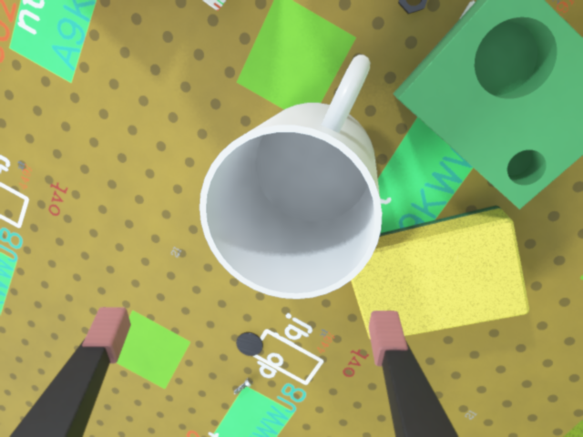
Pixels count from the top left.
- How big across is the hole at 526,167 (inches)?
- Around 0.8 inches.
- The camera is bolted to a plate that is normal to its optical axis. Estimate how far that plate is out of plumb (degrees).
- Around 68 degrees.
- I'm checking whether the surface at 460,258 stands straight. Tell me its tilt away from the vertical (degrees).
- Around 90 degrees.
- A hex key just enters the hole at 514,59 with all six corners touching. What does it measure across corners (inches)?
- Around 1.6 inches.
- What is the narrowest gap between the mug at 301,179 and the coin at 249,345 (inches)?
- Around 4.4 inches.
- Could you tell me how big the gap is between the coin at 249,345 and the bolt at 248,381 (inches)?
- Around 0.9 inches.
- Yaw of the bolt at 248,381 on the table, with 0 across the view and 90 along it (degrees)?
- Around 46 degrees.
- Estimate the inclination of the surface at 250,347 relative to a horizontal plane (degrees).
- Around 0 degrees.
